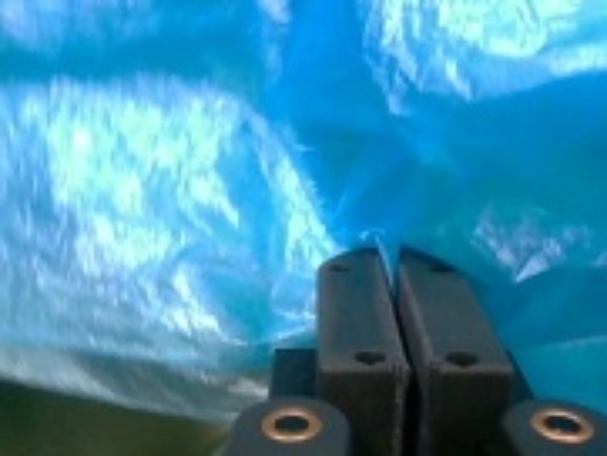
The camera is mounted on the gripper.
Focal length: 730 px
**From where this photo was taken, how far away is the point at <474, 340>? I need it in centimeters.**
8.1

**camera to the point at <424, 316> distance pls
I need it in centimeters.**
8.7

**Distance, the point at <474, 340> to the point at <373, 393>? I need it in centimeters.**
1.3

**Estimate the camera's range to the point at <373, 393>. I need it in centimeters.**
7.8

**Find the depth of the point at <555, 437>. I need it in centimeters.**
6.8

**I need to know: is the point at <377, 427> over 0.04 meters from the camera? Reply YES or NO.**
YES

